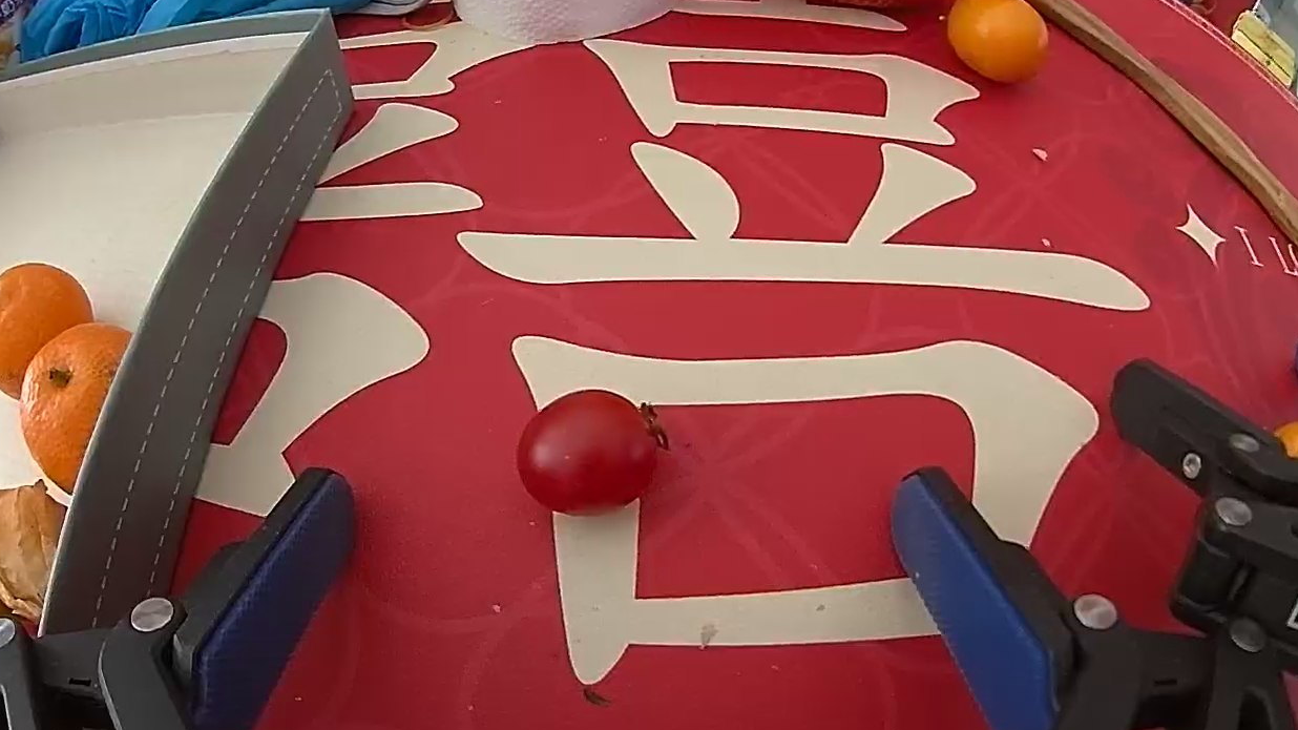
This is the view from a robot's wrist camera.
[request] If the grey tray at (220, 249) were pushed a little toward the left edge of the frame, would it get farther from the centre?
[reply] Yes.
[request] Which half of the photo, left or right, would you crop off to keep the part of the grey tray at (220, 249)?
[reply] Right.
